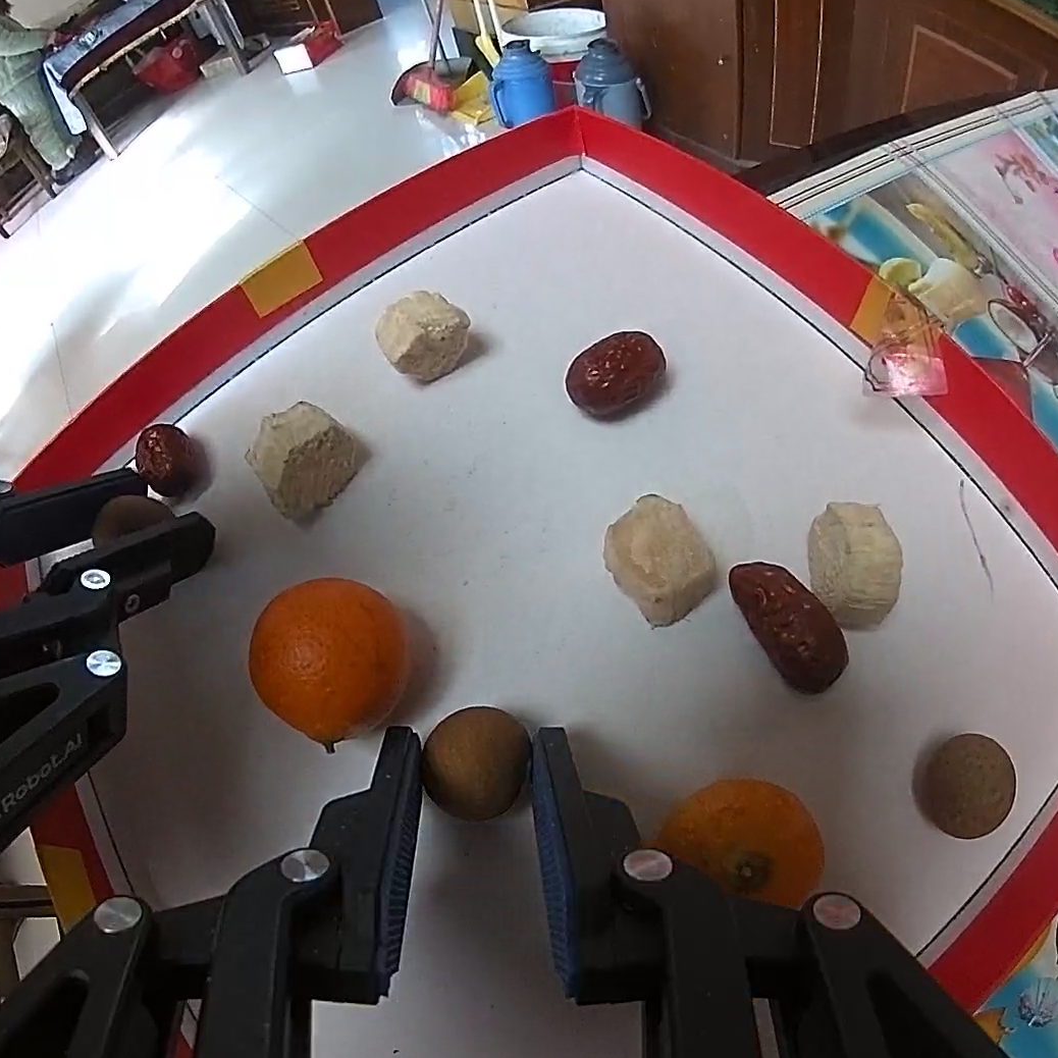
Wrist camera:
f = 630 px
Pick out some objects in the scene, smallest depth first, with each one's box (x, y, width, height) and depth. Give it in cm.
orange fruit: [654, 778, 171, 130], 9.3 cm
beige dried chunk: [807, 502, 96, 128], 11.1 cm
orange fruit: [249, 578, 160, 174], 11.5 cm
dried red date: [728, 563, 121, 131], 11.5 cm
beige dried chunk: [603, 494, 113, 133], 12.5 cm
dried red date: [566, 331, 101, 88], 14.5 cm
beige dried chunk: [246, 402, 117, 118], 14.7 cm
beige dried chunk: [375, 290, 96, 92], 15.3 cm
blue thermos jug: [574, 38, 77, 91], 105.8 cm
blue thermos jug: [489, 40, 65, 89], 115.4 cm

